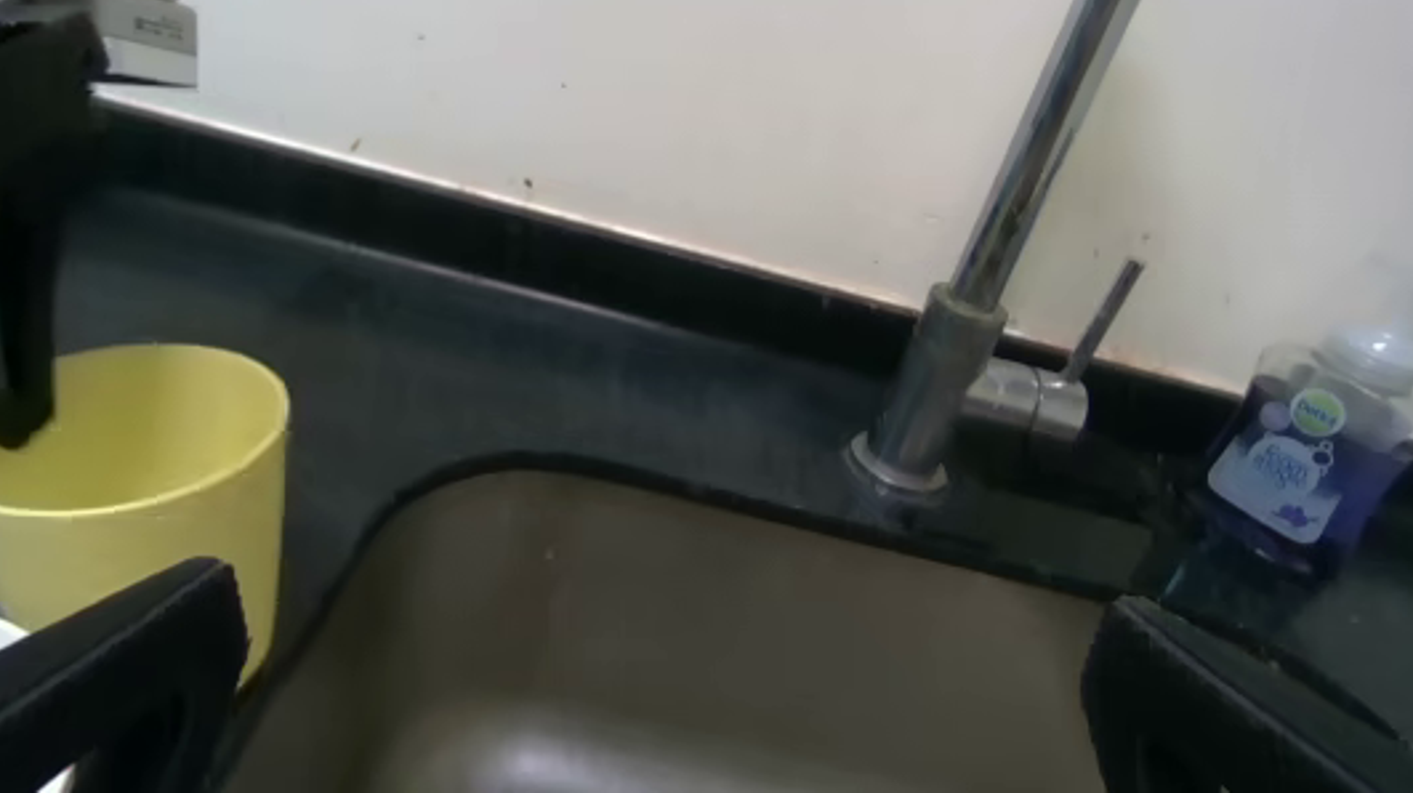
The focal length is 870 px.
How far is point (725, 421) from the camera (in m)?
0.428
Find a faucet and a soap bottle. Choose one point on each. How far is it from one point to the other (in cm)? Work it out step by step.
Faucet: at (953, 381), depth ~ 38.5 cm
Soap bottle: at (1334, 424), depth ~ 42.0 cm
Difference in the image plane ~ 20.0 cm
Depth difference = 42.0 - 38.5 = 3.5 cm
Total distance = sqrt(difference in the image plane**2 + depth difference**2) = sqrt(20.0**2 + 3.5**2) = 20.3 cm
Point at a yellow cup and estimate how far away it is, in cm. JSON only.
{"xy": [78, 530], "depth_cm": 19.8}
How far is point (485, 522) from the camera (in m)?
0.337
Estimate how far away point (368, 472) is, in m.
0.344
